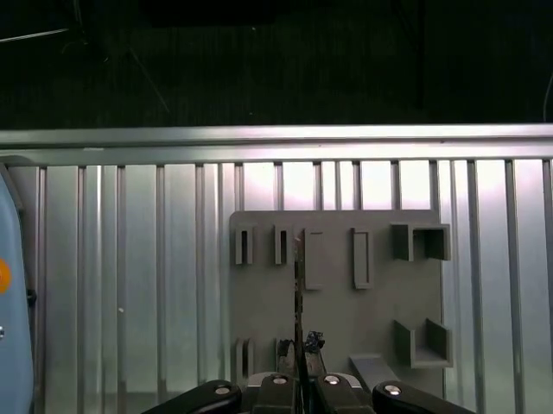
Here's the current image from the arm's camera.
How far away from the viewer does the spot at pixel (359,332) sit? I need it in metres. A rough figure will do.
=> about 0.33 metres
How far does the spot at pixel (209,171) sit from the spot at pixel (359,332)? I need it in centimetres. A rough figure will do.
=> about 22 centimetres
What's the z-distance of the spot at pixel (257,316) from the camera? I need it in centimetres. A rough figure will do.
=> about 33 centimetres
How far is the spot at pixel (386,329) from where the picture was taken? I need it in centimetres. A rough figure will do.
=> about 33 centimetres
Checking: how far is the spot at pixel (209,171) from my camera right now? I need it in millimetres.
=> about 344 millimetres
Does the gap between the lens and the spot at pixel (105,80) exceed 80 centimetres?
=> yes
